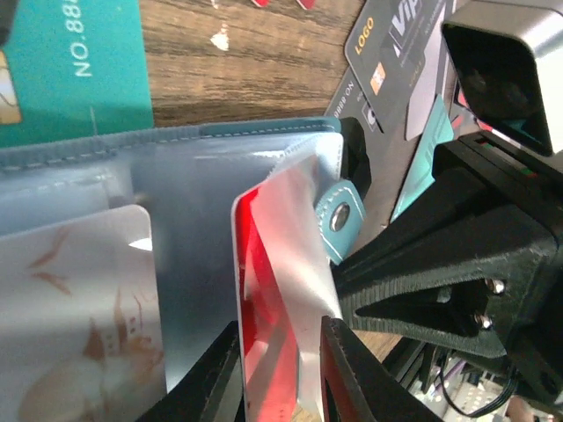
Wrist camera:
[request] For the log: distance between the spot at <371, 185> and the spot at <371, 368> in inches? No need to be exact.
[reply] Straight line: 5 in.
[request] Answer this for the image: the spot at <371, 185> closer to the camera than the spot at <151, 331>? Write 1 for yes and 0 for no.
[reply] 0
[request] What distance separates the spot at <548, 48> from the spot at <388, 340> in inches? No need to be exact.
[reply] 9 in
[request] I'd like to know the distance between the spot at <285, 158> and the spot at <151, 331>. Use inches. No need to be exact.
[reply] Estimated: 2 in.
